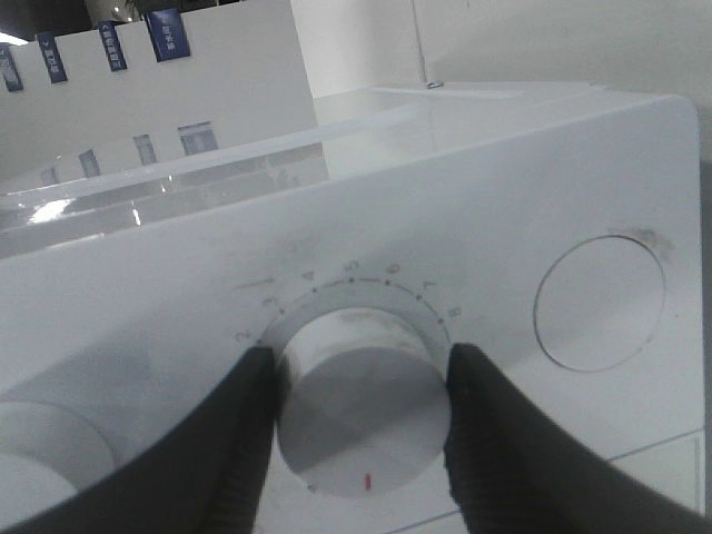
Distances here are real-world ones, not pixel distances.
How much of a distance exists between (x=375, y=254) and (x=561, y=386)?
0.203 feet

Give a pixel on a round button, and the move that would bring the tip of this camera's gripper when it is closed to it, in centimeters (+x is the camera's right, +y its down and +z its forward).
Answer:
(601, 304), offset (6.0, -1.7, 1.7)

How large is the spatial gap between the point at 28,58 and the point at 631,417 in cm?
176.0

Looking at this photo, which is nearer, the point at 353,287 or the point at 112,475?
the point at 112,475

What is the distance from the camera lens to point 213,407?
9.1 centimetres

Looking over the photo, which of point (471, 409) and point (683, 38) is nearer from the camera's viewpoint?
point (471, 409)

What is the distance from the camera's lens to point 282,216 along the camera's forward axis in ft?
0.383

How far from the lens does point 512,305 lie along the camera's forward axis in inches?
5.23

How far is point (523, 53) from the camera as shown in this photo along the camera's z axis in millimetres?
236

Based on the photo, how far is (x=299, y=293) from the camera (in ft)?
0.399

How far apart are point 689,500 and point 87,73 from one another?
169.7cm

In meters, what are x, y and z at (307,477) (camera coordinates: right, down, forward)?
(-0.010, 0.047, 0.113)

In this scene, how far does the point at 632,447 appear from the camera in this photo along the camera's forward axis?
0.502ft

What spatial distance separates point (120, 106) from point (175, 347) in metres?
1.609

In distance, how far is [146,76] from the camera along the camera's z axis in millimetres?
1553

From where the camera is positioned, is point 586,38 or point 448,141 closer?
point 448,141

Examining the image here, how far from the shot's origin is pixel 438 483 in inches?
5.62

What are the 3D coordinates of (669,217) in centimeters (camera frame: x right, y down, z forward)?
(7.5, -0.7, 13.5)
